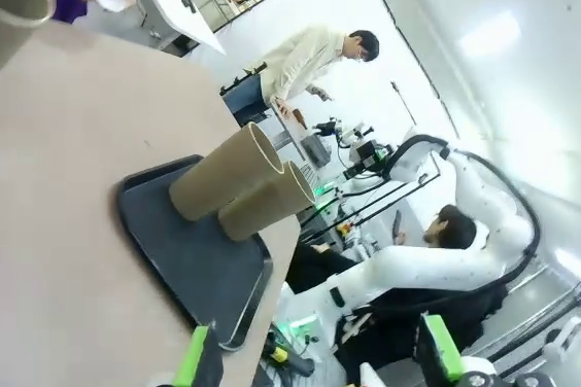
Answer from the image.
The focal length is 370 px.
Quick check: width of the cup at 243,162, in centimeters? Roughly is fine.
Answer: 7 centimeters
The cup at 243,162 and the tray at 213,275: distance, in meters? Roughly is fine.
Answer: 0.17 meters
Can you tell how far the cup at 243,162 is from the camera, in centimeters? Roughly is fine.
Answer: 48 centimeters
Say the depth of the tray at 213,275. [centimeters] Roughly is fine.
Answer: 52 centimeters
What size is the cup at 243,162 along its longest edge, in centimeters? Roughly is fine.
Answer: 17 centimeters
